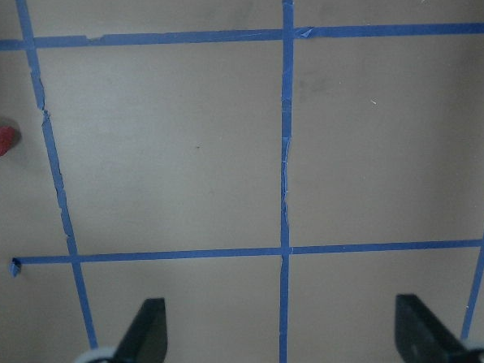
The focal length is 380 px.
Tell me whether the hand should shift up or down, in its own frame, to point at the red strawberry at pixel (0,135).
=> up
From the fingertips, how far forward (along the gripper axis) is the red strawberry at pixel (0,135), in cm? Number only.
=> 20.7
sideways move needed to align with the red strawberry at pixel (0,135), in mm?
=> left 255
